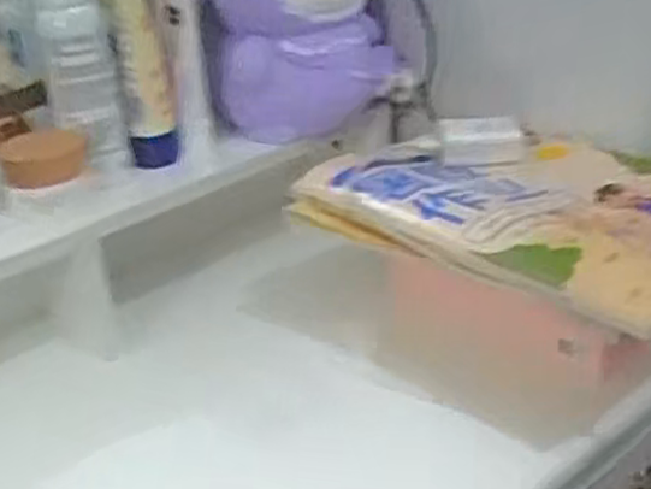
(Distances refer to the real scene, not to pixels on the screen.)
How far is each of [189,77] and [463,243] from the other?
26.0 cm

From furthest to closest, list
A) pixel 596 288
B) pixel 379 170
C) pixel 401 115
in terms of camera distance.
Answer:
pixel 401 115 → pixel 379 170 → pixel 596 288

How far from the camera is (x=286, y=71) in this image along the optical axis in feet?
2.178

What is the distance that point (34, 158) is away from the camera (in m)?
0.562

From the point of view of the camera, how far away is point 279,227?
69.6 centimetres

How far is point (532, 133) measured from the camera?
2.104ft

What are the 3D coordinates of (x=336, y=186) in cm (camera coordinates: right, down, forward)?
(0.6, -3.8, 58.9)

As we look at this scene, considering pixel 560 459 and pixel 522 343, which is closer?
pixel 560 459

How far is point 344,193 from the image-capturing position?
58.0 centimetres

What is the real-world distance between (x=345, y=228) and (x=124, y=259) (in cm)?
21.9

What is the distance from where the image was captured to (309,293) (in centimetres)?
65.7

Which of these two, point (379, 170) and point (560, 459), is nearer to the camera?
point (560, 459)

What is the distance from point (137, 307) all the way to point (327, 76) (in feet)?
0.714

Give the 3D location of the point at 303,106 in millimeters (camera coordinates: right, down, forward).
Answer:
(-17, -102, 672)

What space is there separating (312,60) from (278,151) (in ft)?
0.228

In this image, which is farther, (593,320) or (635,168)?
(635,168)

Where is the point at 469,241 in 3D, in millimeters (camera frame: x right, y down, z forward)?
(81, -1, 506)

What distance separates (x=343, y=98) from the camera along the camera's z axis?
26.71 inches

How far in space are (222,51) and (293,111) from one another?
0.068 meters

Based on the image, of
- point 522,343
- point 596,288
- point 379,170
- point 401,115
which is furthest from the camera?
point 401,115

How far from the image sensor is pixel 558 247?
0.483m

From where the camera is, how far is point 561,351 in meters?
0.542

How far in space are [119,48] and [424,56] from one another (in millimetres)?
331
